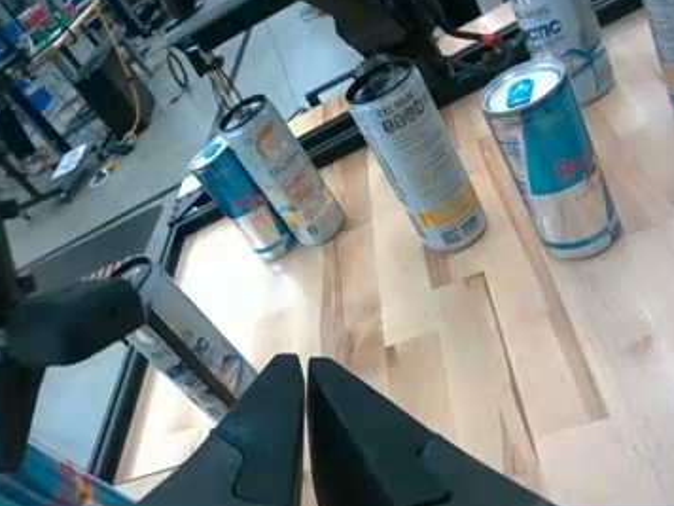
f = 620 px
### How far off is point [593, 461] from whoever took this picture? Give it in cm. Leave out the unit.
35.3

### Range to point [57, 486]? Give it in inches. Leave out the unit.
13.5

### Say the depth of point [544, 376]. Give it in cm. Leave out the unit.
40.6

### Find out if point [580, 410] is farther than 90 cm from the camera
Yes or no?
no

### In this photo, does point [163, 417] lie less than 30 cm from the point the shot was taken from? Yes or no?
no

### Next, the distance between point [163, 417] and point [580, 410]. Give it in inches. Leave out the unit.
14.3

